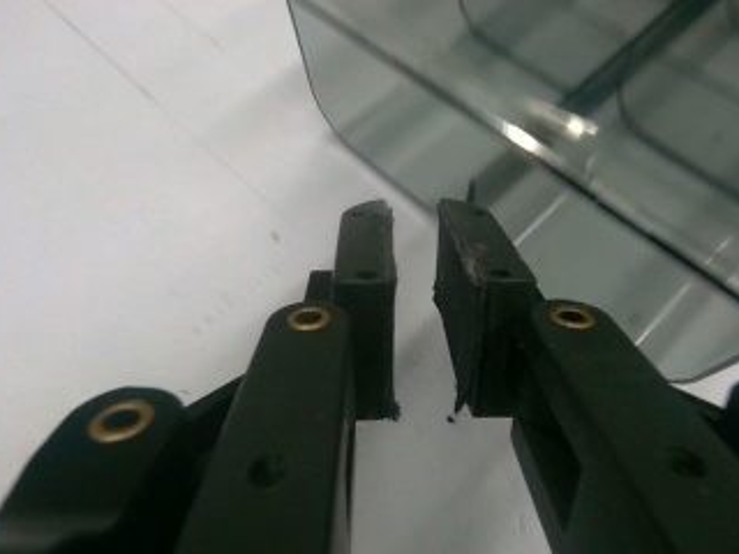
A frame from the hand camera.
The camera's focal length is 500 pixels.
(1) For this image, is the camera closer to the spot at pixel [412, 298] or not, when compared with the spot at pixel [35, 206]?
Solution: yep
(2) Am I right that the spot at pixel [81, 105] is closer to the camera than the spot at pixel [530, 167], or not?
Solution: nope
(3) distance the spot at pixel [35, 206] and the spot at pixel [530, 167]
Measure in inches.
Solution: roughly 5.5 inches
